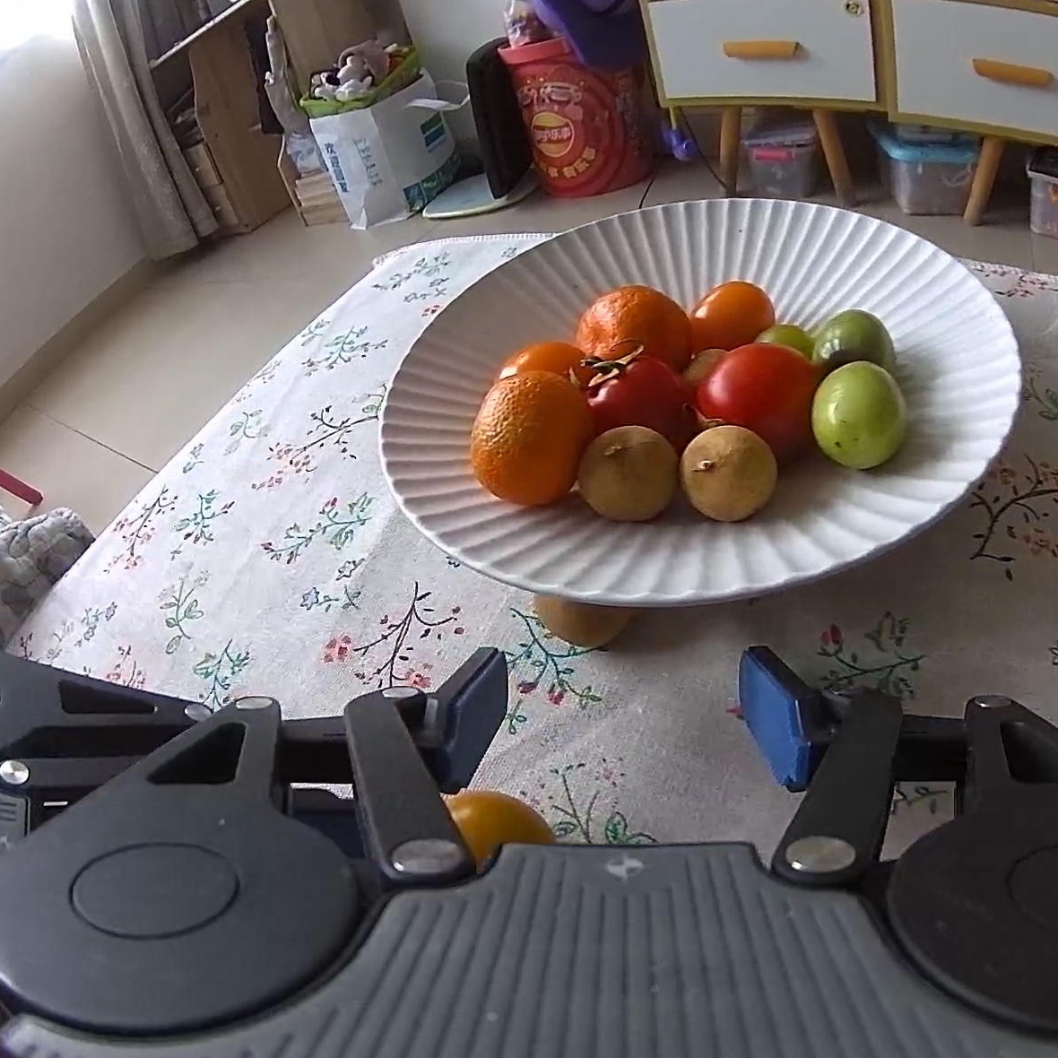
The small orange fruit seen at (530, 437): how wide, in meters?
0.030 m or so.
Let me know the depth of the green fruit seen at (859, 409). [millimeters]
It's 161 mm away.
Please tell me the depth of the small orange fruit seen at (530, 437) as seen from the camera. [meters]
Close to 0.169 m.
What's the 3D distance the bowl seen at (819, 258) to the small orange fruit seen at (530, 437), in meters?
~0.152 m
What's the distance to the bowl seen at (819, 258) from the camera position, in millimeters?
About 247 mm.
